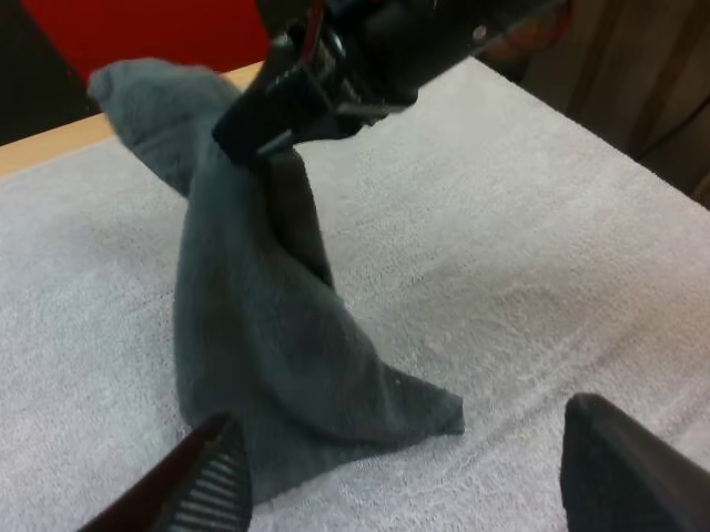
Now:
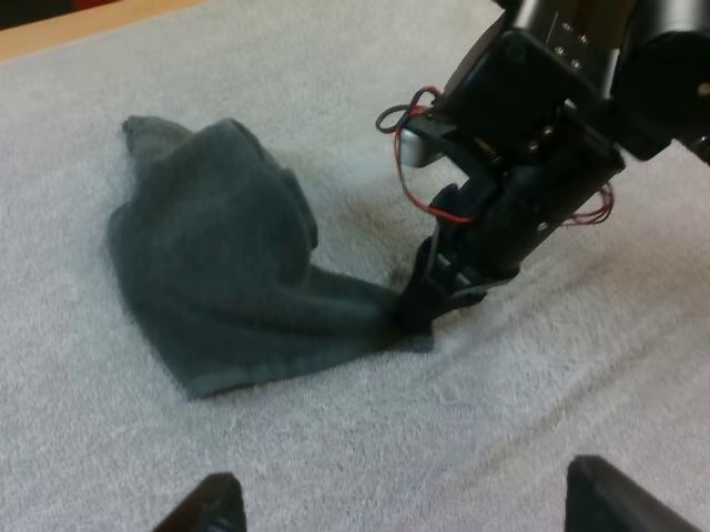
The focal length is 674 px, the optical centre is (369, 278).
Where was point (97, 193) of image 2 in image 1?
[127, 292]
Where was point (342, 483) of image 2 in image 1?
out of view
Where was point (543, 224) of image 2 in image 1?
moved
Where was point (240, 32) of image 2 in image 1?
hidden
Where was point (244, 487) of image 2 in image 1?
out of view
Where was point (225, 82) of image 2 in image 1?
hidden
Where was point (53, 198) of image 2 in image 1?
[85, 300]
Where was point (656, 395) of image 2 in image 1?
out of view
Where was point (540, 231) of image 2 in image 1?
moved
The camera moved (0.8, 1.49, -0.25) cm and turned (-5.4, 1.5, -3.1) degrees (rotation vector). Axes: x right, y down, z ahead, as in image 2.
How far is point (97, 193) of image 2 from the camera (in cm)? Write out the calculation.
In image 1: (127, 292)
Lens distortion: small
Without the rotation = (127, 292) rotated by (5.4, -1.5, 3.1) degrees = (107, 214)
Disparity in y = 214 − 193 = 21 px
Pixels from centre = 214 − 278 = -64 px
Depth = (focal length × move down − pixels from centre × move ahead) / disparity = (674 × 1.49 − (-64) × (-0.25)) / 21 = (1004.26 − 16) / 21 = 988.26 / 21 = 47.1 cm
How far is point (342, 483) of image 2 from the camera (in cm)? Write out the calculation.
In image 1: out of view, so can't triangulate
Estimated depth ≈ 39.2 cm
